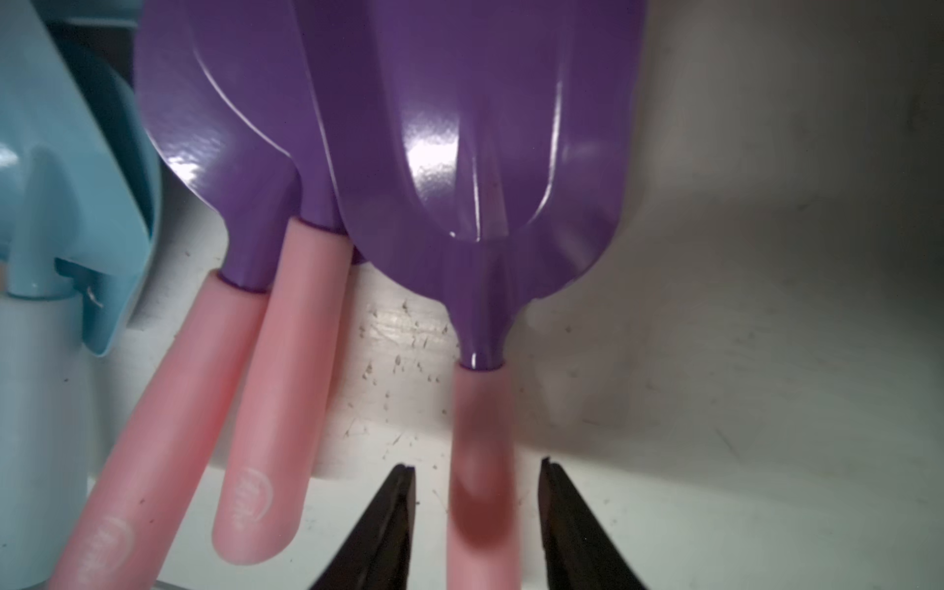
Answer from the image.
Input: If the purple-bladed shovel @ (240,175) were picked up and set down at the purple shovel @ (473,97), which way would it have moved across the image: left or right?
Output: Right
Input: If we drive the gripper forward 6.1 centimetres, do the fingertips go past the point where they'd be even with the purple-bladed shovel @ (240,175)?
Output: Yes
